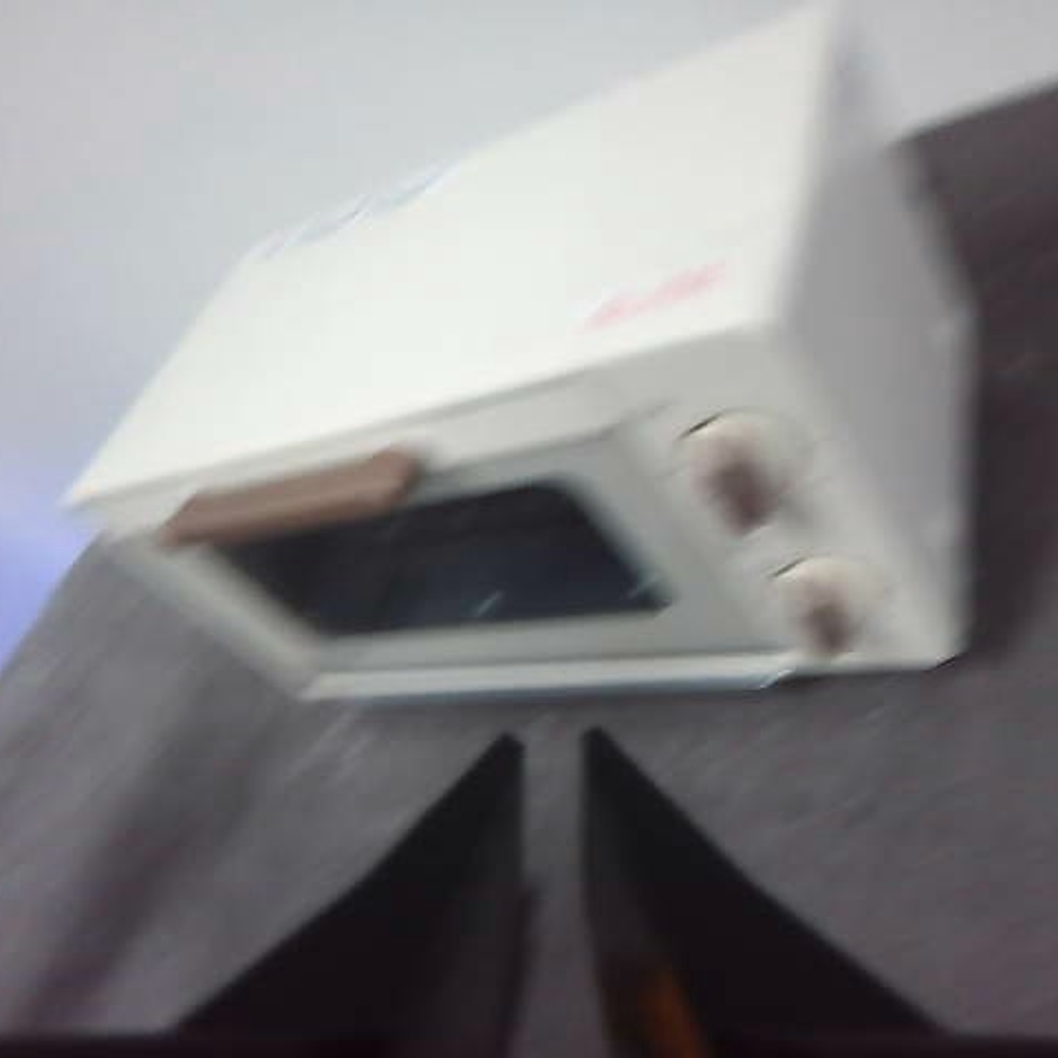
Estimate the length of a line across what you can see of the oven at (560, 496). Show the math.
True size ≈ 26.1 cm
Endpoints: (425, 187), (645, 690)
Size in the image = sqrt((645 - 425)^2 + (690 - 187)^2) = 549 px
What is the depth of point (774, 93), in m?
0.359
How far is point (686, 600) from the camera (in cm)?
39.5
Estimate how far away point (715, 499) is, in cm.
30.8
